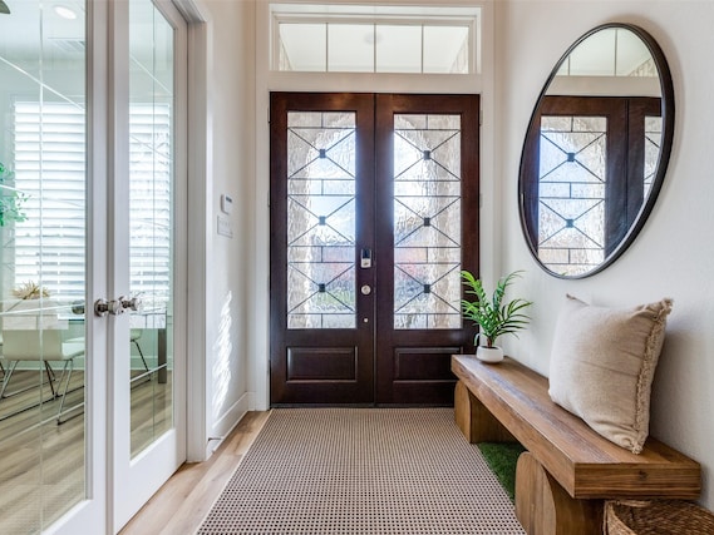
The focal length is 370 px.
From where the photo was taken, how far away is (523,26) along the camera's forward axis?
2405 millimetres

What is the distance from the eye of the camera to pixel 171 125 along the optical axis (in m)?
1.89

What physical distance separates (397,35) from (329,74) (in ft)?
1.98

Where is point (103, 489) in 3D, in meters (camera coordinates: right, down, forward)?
(-0.92, 0.81, 1.40)

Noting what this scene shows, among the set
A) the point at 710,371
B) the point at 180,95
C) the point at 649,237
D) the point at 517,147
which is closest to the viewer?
the point at 710,371

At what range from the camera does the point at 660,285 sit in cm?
130

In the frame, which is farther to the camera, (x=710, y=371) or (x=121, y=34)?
(x=121, y=34)

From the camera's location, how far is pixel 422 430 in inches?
92.2

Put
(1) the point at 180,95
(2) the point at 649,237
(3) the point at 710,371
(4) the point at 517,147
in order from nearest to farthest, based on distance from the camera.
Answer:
(3) the point at 710,371 → (2) the point at 649,237 → (1) the point at 180,95 → (4) the point at 517,147

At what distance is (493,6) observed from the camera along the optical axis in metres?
2.70

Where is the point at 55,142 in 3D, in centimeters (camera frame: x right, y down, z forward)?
(-95, -39, 121)

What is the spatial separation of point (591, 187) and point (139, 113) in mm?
2029

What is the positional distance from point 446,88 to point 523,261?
54.1 inches

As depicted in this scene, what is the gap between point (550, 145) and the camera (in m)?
2.04

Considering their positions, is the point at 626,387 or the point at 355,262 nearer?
the point at 626,387

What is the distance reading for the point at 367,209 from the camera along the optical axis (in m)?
2.73

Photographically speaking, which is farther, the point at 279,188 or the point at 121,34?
the point at 279,188

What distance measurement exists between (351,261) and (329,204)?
0.45 meters

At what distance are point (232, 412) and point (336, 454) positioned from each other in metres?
0.79

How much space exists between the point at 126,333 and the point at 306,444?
3.89 ft

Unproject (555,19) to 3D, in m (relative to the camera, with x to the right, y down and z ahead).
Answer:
(1.11, -1.38, 2.05)

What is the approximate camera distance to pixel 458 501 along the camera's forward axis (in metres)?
1.62

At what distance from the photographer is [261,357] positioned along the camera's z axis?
8.93 ft
